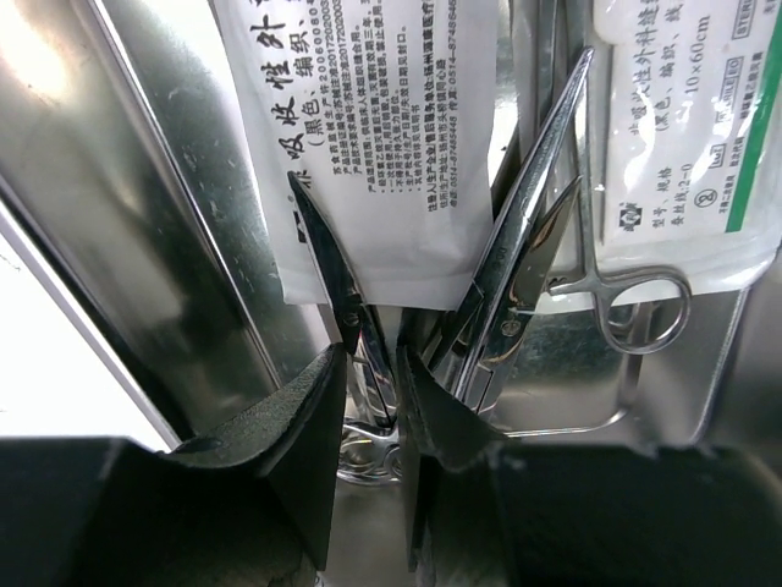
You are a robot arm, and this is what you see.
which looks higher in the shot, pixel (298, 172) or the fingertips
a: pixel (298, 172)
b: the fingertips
a
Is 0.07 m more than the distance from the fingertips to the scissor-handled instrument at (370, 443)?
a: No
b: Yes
b
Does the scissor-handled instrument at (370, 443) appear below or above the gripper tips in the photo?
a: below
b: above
a
